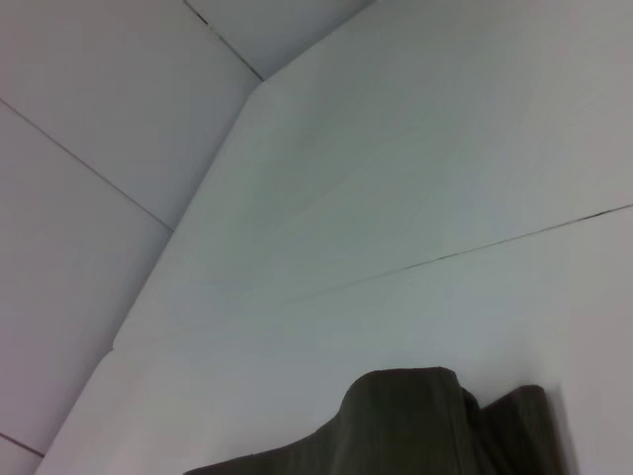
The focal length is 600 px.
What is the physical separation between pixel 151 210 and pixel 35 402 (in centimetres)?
34.2

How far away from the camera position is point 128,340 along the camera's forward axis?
0.84 meters

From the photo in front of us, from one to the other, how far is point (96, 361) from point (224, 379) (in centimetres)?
39.2

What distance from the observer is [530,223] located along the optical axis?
1.334 ft

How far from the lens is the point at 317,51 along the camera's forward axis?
3.394ft

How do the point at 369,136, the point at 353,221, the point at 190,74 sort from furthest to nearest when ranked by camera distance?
the point at 190,74
the point at 369,136
the point at 353,221

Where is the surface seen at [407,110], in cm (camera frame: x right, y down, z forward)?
(9.2, -13.9, 64.5)

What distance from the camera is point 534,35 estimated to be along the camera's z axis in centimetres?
55.2

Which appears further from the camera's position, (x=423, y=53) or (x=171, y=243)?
(x=171, y=243)

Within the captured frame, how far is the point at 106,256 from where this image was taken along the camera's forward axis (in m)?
0.93

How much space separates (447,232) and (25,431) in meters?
0.66

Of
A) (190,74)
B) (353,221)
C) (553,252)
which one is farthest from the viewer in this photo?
(190,74)

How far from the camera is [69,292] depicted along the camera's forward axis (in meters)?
0.88

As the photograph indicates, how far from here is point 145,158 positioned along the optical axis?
101.4 centimetres

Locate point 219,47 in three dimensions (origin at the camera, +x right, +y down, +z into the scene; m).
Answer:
(-0.197, -0.369, 1.154)

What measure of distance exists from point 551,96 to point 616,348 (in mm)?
243

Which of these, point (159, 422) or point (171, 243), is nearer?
point (159, 422)

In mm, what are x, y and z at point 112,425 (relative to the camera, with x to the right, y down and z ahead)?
(-245, 216, 705)

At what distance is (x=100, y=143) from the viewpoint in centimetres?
96.3

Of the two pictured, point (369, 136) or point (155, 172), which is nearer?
point (369, 136)

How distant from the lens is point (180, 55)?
43.14 inches

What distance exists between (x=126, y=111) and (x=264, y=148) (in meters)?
0.26

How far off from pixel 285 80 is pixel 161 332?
52.5 centimetres
